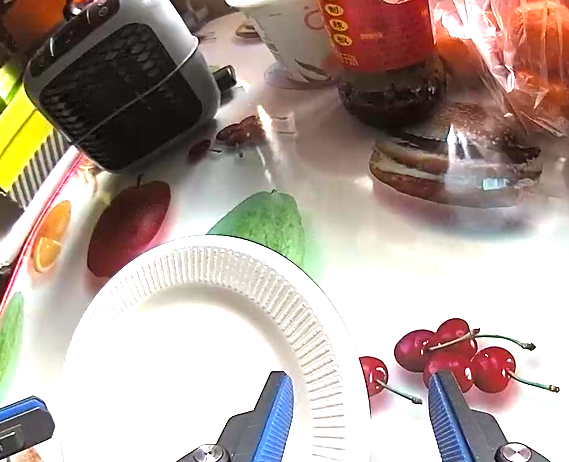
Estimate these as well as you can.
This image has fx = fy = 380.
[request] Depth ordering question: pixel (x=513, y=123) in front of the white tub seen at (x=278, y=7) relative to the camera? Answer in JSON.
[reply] {"result": true}
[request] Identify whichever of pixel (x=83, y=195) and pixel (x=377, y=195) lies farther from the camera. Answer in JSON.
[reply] {"result": "pixel (x=83, y=195)"}
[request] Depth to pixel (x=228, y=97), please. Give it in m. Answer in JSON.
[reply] {"result_m": 0.306}
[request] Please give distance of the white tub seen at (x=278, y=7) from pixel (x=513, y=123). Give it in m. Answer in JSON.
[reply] {"result_m": 0.156}
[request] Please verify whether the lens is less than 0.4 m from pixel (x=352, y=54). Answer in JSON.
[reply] {"result": true}
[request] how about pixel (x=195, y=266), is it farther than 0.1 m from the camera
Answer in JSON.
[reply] {"result": true}
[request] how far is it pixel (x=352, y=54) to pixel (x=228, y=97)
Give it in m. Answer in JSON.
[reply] {"result_m": 0.149}
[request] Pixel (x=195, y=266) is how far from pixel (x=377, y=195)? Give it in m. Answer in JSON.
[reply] {"result_m": 0.098}
